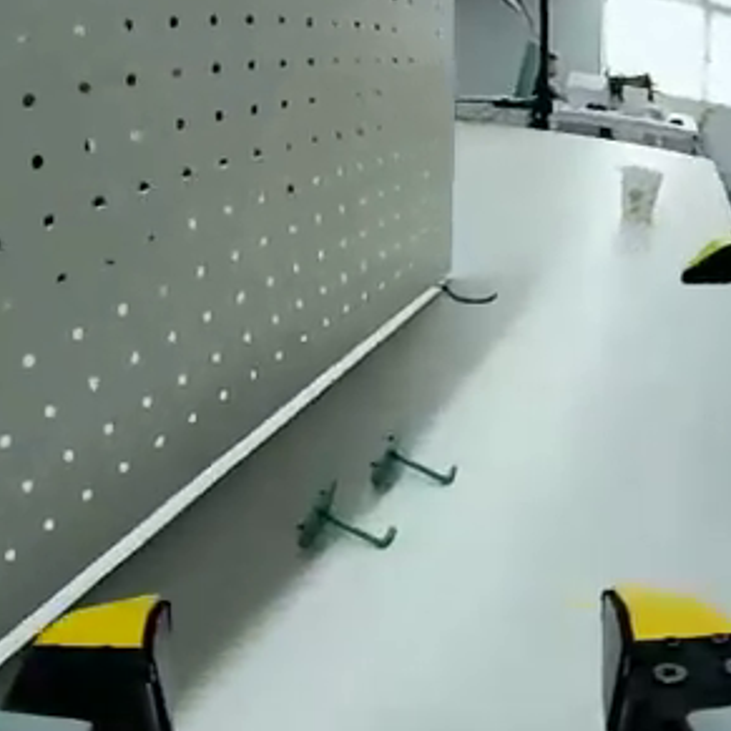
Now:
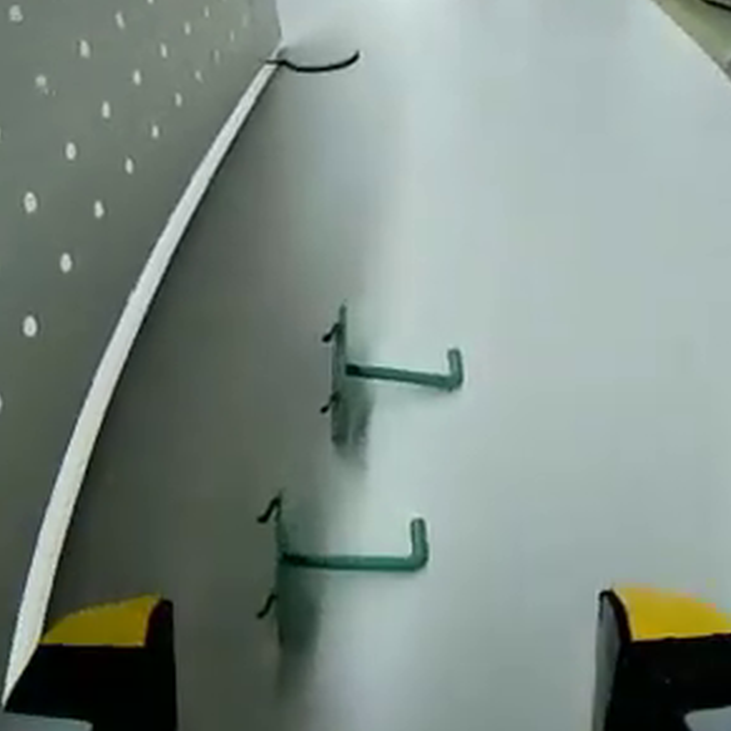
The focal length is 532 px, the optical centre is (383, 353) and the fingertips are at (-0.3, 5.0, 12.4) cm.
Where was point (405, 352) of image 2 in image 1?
[431, 460]
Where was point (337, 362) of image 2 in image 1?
[390, 449]
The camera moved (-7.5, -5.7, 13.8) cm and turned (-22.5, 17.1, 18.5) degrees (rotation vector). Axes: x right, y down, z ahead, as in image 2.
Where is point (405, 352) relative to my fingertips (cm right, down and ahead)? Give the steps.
Same point in image 1: (431, 460)
Lens distortion: small
Corrected for the turn = (431, 460) rotated by (22.5, -17.1, -18.5) degrees = (269, 256)
Shift in x = 269 - 405 = -136 px
Pixels from centre = 269 - 383 = -114 px
Depth = (focal length * move right - pixels from centre * move ahead) / shift = (532 * (-7.5) - (-114) * 13.8) / (-136) = (-3990 - (-1573.2)) / (-136) = -2416.8 / (-136) = 17.8 cm
Right of the camera = (x - centre x) * depth / focal length = (405 - 383) * 17.8 / 532 = 0.7 cm
Down from the camera = (y - centre y) * depth / focal length = (352 - 353) * 17.8 / 532 = 0.0 cm
Offset = (right, down, depth) - fingertips = (0.7, 0.0, 17.8) - (-0.3, 5.0, 12.4) = (1.0, -5.0, 5.4) cm
Between the fingers? no
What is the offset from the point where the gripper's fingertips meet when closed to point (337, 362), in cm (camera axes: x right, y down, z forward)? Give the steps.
Same point in image 1: (390, 449)
Lens distortion: small
Corrected for the turn = (390, 449) rotated by (22.5, -17.1, -18.5) degrees = (224, 259)
Shift in x = 224 - 337 = -113 px
Pixels from centre = 224 - 383 = -159 px
Depth = (focal length * move right - pixels from centre * move ahead) / shift = (532 * (-7.5) - (-159) * 13.8) / (-113) = (-3990 - (-2194.2)) / (-113) = -1795.8 / (-113) = 15.9 cm
Right of the camera = (x - centre x) * depth / focal length = (337 - 383) * 15.9 / 532 = -1.4 cm
Down from the camera = (y - centre y) * depth / focal length = (362 - 353) * 15.9 / 532 = 0.3 cm
Offset = (right, down, depth) - fingertips = (-1.4, 0.3, 15.9) - (-0.3, 5.0, 12.4) = (-1.1, -4.7, 3.5) cm
Between the fingers? no
